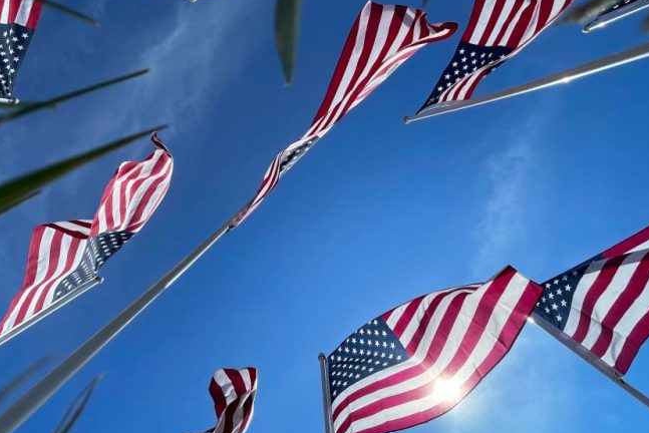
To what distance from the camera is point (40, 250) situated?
30.9 feet

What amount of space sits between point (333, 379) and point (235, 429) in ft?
6.18

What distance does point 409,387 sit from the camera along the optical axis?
8.71 m

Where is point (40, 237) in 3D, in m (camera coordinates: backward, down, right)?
(-9.52, 0.32, -4.38)

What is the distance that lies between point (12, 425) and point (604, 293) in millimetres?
6932

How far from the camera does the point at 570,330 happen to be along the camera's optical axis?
8.16 meters

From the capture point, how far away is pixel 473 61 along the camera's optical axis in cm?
854

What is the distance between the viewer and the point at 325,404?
961 cm

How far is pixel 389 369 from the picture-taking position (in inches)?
354

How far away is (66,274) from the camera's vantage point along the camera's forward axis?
952 cm

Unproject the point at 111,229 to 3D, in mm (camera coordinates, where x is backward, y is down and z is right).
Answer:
(-9891, 200, -3403)

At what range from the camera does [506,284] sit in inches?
322

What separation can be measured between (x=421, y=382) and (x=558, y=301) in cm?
215

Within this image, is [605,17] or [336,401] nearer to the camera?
[605,17]

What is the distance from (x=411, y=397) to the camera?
8.64m

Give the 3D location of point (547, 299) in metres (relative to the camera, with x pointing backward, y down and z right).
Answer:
(-8.38, 1.11, 2.99)

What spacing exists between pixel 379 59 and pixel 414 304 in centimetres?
359

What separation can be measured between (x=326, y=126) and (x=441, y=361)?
12.0ft

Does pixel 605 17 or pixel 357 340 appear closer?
pixel 605 17

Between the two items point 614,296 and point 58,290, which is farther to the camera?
point 58,290

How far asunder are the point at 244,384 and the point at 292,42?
33.8 ft
